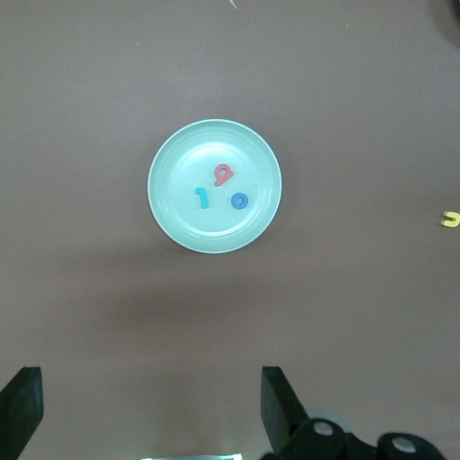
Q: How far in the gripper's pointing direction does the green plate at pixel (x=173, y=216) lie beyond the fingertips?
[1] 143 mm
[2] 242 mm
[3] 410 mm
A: [3]
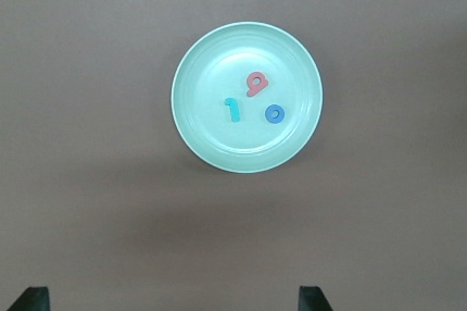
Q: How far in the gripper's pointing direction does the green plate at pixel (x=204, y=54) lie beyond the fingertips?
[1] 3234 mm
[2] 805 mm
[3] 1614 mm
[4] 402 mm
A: [4]
